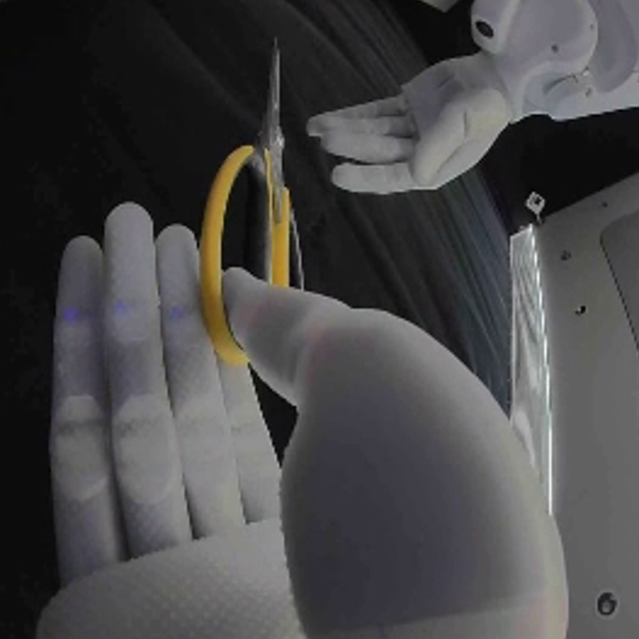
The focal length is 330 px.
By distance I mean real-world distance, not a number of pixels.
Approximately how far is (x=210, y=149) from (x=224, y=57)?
28.5 cm

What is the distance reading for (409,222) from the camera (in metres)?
1.232

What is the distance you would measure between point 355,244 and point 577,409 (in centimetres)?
143.8

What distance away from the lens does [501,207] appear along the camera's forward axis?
2.823 metres

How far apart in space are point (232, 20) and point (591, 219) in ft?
9.389

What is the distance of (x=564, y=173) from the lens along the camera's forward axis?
2.397 metres

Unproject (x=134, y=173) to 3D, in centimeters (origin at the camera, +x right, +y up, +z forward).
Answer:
(-32.7, 21.8, 51.5)

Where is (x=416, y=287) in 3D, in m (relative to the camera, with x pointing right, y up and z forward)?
(0.346, 0.094, 1.141)

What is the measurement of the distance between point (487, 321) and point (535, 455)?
623mm

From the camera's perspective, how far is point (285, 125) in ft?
2.714

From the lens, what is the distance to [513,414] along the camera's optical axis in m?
1.611

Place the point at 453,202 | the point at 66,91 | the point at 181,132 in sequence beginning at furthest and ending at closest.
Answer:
the point at 453,202 → the point at 181,132 → the point at 66,91

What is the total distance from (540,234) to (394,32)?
6.033 ft

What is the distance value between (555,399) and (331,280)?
1.516 m

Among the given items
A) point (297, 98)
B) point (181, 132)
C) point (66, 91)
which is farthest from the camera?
point (297, 98)

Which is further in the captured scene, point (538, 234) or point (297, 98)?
point (538, 234)

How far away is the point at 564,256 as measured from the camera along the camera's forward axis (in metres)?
2.160

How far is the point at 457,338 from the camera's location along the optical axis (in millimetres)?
1315

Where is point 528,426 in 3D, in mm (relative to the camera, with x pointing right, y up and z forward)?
(1133, -434, 1515)

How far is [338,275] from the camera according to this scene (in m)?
0.846

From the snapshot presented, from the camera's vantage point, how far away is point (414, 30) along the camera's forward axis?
7.537 ft

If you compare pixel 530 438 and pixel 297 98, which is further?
pixel 530 438

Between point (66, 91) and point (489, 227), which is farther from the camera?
point (489, 227)
